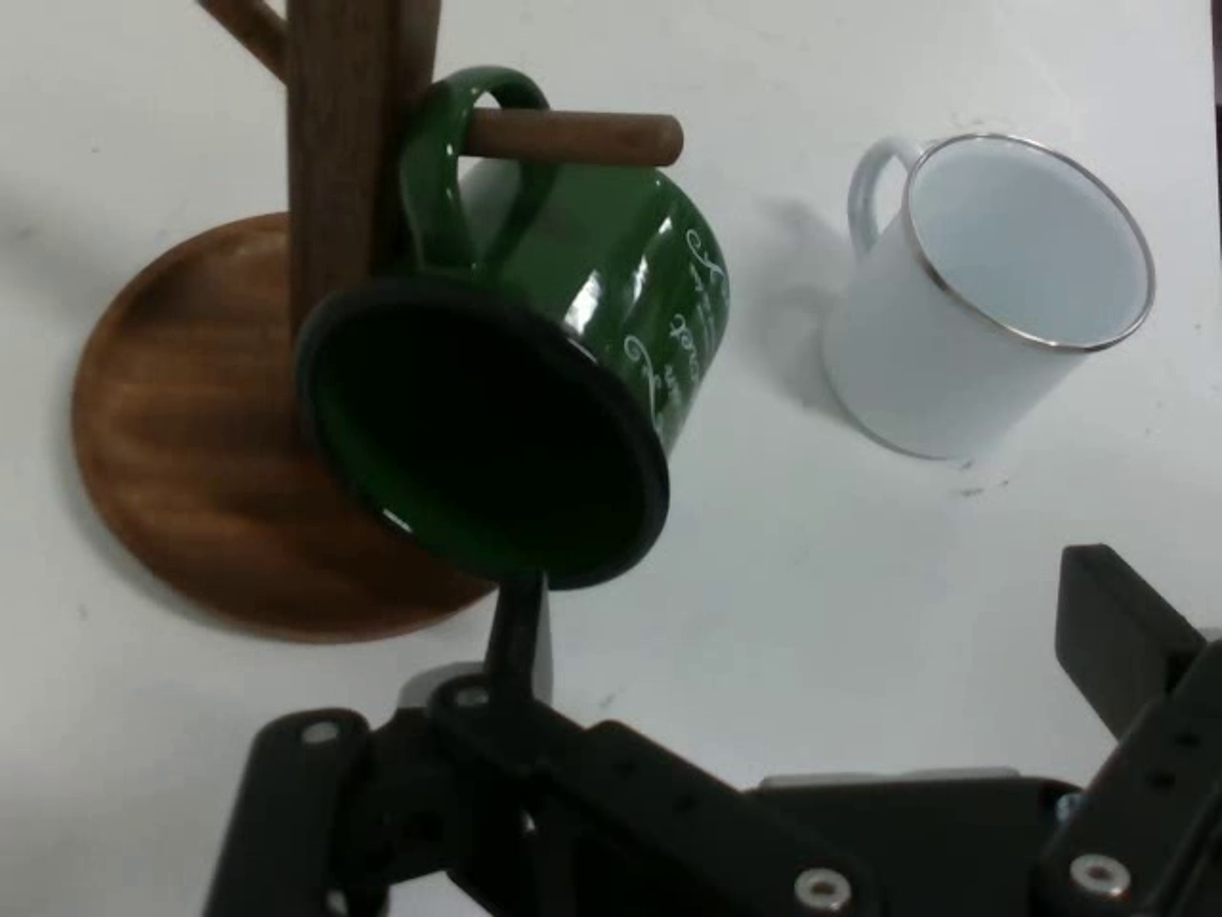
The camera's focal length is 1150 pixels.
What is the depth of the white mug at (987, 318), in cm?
38.0
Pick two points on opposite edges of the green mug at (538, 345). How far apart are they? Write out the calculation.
Actual size ≈ 7.0 cm
Opposite edges: (395, 270), (685, 422)
Size in pixels = √((685 - 395)² + (422 - 270)²) = 327 px
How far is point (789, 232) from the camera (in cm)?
44.7
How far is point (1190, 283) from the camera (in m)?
0.495
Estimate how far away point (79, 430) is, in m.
0.308
